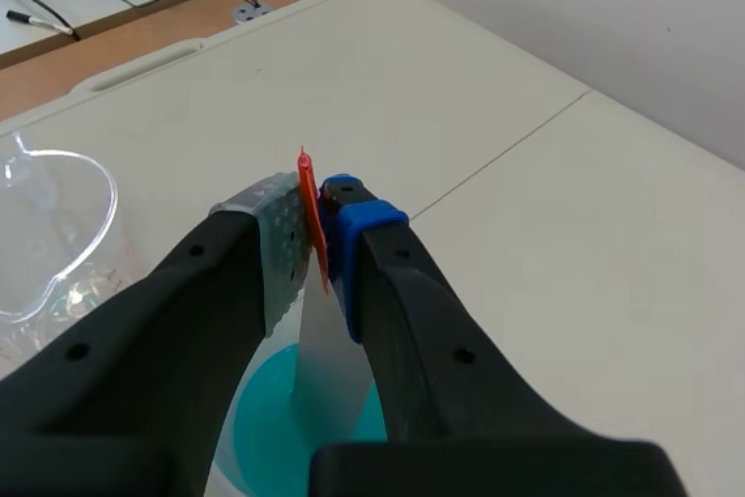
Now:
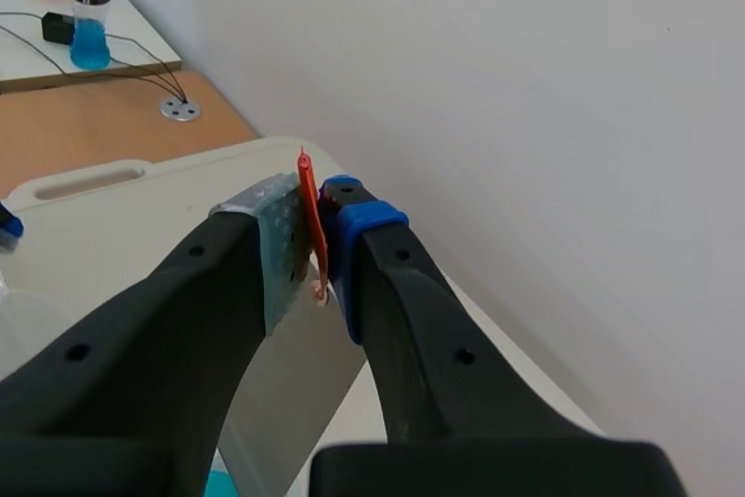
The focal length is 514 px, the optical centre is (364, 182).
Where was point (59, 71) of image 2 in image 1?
[129, 5]
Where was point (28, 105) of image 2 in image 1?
[106, 43]
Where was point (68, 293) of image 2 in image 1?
[132, 179]
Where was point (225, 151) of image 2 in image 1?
[288, 9]
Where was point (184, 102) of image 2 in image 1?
[257, 6]
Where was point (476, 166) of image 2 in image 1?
out of view
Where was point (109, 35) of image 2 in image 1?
out of view
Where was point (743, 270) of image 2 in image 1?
out of view
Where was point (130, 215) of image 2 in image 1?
[190, 91]
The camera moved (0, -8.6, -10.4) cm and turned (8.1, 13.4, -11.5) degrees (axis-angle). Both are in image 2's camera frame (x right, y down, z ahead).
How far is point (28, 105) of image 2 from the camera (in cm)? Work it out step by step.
Same point in image 1: (106, 43)
Lens distortion: small
Without the rotation = (106, 43) rotated by (-8.1, -13.4, 11.5) degrees = (-21, 37)
Parallax in y = 37 - 105 = -68 px
Pixels from centre = 37 - 182 = -145 px
Depth = (focal length × move down - pixels from centre × move ahead) / parallax = (514 × (-8.6) - (-145) × (-10.4)) / (-68) = (-4420.4 - 1508) / (-68) = -5928.4 / (-68) = 87.2 cm
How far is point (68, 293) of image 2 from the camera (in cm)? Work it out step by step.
Same point in image 1: (132, 179)
Lens distortion: small
Without the rotation = (132, 179) rotated by (-8.1, -13.4, 11.5) degrees = (-35, 190)
Parallax in x = -35 - 68 = -103 px
Pixels from centre = -35 - 364 = -399 px
Depth = (focal length × move right - pixels from centre × move ahead) / parallax = (514 × 0 - (-399) × (-10.4)) / (-103) = (0 - 4149.6) / (-103) = -4149.6 / (-103) = 40.3 cm
